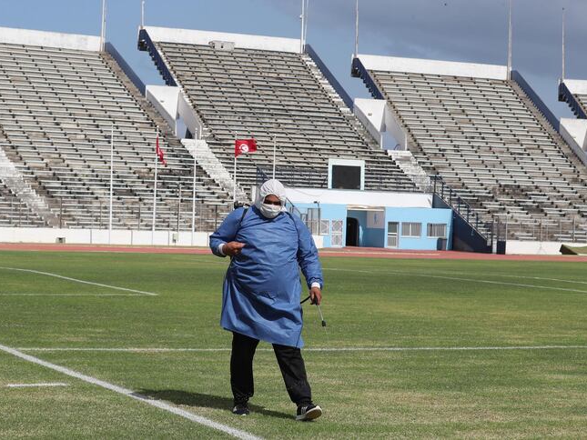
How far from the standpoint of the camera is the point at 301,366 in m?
9.91

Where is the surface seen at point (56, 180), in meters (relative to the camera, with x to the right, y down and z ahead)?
(-13.56, -2.27, 69.98)

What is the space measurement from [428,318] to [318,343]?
5091 mm

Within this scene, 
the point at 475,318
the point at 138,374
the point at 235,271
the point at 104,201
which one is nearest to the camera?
the point at 235,271

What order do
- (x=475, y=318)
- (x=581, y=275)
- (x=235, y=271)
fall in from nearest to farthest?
(x=235, y=271) < (x=475, y=318) < (x=581, y=275)

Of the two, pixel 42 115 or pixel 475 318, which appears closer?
pixel 475 318

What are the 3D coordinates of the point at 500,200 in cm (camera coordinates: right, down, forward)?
(1348, -128, 7984)

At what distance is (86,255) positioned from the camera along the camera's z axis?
48.8 metres

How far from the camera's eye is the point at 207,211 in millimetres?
70282

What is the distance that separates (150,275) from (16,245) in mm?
25879

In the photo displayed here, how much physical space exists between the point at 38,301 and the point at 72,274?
10270 millimetres

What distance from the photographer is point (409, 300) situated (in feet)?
83.4

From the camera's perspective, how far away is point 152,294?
25404mm

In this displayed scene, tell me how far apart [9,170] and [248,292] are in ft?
203

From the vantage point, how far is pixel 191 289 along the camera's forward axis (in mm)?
27533

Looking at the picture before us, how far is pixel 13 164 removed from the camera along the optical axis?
70.6 metres

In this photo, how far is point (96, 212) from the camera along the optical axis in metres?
67.2

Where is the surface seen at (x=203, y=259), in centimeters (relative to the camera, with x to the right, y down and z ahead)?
(-354, 155, 4798)

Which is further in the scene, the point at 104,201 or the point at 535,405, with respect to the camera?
the point at 104,201

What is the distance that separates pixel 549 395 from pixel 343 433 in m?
3.01

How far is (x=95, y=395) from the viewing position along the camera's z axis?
1064 cm

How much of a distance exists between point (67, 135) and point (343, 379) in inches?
2596

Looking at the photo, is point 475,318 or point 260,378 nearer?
point 260,378
